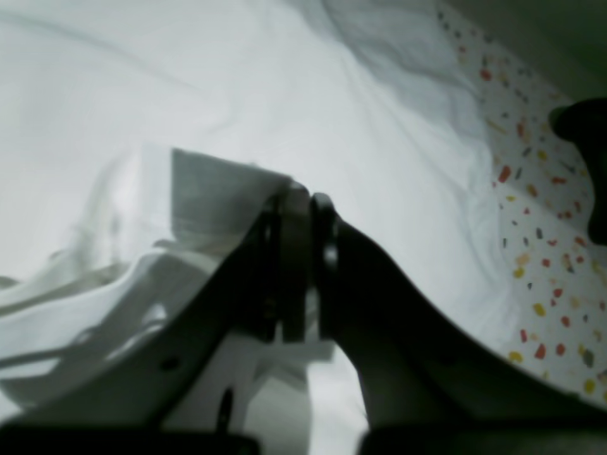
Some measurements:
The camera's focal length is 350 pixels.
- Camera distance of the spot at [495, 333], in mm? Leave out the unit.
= 242
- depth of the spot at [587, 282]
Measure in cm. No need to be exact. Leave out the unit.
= 30
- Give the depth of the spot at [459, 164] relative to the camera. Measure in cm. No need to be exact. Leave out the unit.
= 28
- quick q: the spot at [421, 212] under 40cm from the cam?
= yes
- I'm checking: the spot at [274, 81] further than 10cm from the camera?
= yes
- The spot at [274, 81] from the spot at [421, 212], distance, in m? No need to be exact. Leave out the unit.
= 0.14
